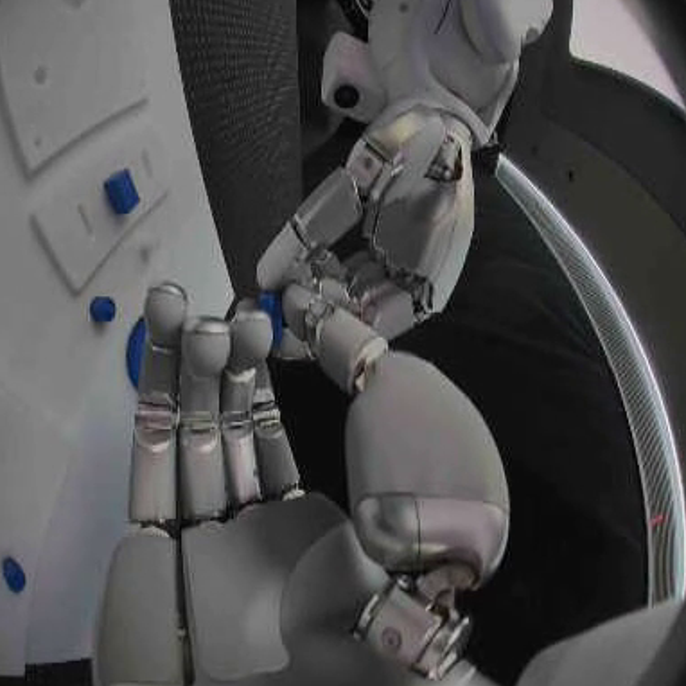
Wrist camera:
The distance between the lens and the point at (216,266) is 25.5 cm.
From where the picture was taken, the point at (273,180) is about 37.9 cm away.
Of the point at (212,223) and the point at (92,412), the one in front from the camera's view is the point at (92,412).
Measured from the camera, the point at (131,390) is 14.5 cm away.
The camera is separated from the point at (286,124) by 38.1 cm.
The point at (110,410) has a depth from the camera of 12.2 cm.
